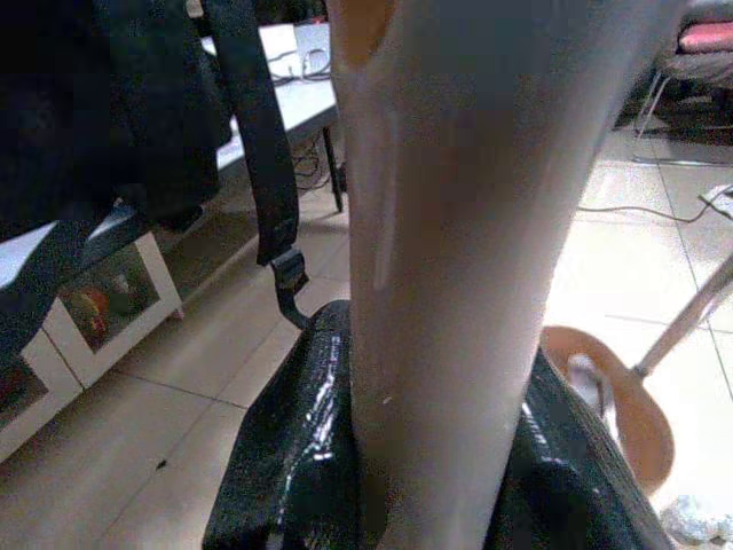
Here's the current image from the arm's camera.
What is the distance between the camera and pixel (165, 181)?
Answer: Looks like 30.3cm.
How much distance separates the camera from pixel (36, 160)?
Answer: Roughly 32.2cm from the viewpoint.
Find the distance between pixel (174, 453) and the camera.
Answer: I'd say 98.7cm.
